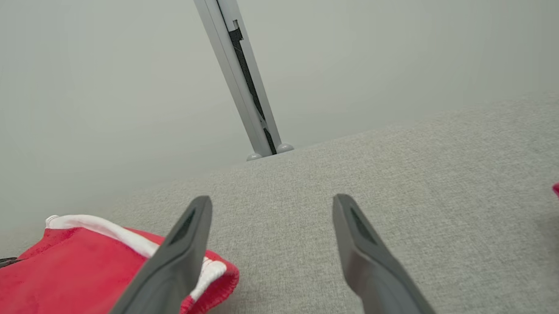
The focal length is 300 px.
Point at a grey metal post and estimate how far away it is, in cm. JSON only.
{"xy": [235, 56], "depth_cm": 57.9}
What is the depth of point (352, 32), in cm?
54.4
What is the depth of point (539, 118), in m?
0.267
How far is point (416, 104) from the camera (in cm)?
60.8
